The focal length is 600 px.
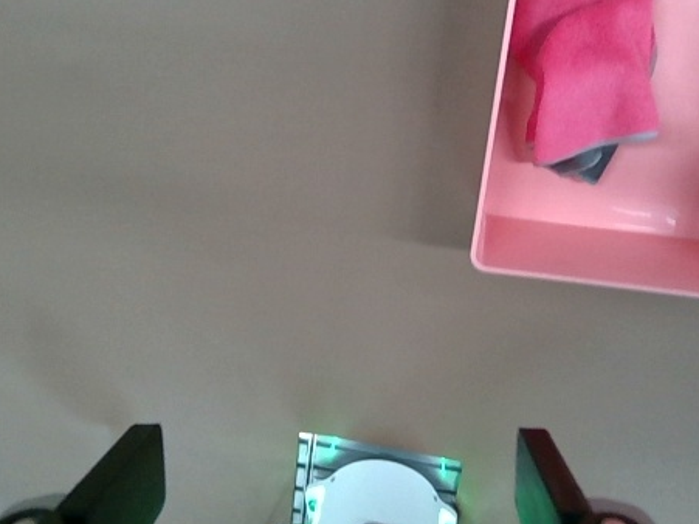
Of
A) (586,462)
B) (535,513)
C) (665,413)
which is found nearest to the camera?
(535,513)

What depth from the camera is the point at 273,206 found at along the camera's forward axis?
1.968ft

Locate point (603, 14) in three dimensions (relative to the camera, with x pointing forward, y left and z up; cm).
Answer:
(44.3, -19.8, 19.2)

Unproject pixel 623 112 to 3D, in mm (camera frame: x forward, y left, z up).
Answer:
(448, -214, 117)

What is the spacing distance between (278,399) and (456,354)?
8.48 inches

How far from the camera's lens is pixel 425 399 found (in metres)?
0.68

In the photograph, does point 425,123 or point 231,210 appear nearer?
point 425,123

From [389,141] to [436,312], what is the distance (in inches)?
7.36

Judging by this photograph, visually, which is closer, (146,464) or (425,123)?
(146,464)

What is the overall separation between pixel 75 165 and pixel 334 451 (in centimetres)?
43.1

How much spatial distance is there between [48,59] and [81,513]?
559mm

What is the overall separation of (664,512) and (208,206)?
627 millimetres

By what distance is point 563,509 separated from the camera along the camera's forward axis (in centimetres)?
11.5

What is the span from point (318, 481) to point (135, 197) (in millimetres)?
406

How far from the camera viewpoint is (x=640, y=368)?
2.022 ft

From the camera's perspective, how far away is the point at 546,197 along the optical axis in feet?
1.80

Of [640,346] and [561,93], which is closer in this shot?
[561,93]

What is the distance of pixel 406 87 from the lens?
0.53m

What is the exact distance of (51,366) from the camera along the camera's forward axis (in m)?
0.74

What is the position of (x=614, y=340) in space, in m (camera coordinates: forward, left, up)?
(0.606, -0.273, -0.081)

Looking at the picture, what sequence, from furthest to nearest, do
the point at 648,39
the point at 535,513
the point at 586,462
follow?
the point at 586,462
the point at 648,39
the point at 535,513

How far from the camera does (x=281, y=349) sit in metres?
0.68

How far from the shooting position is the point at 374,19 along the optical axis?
1.653 feet
